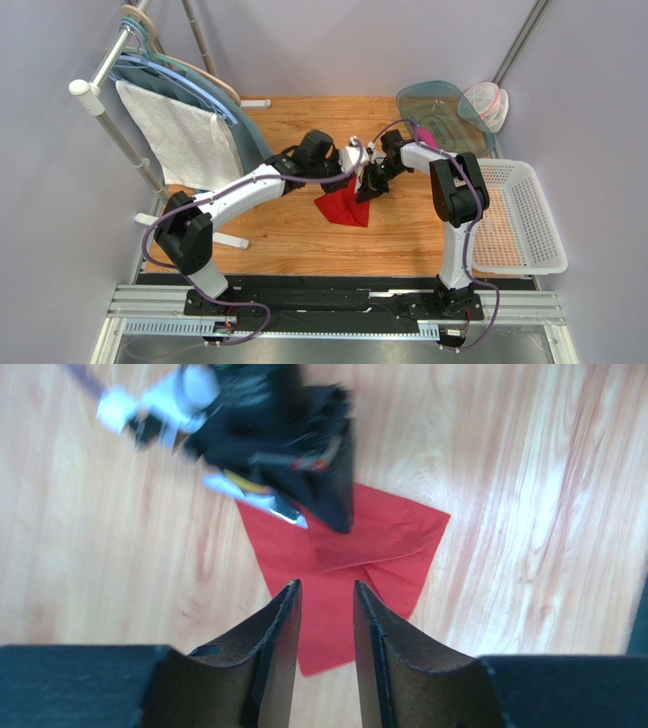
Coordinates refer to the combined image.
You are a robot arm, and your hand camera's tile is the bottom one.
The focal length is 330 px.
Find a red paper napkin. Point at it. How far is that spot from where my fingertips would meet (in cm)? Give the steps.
Where the fingertips would meet: at (326, 590), depth ~ 14.9 cm
Red paper napkin: at (396, 539), depth ~ 28.2 cm
Forward = object depth - fingertip depth = 28.2 - 14.9 = 13.3 cm
Right of the fingertips ~ 5.8 cm
Down from the fingertips ~ -2.8 cm
Straight-line distance = sqrt(forward**2 + right**2 + down**2) = sqrt(13.3**2 + 5.8**2 + (-2.8)**2) = 14.8 cm
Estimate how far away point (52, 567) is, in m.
0.370
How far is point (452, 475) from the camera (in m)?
0.274
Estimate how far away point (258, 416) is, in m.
0.189
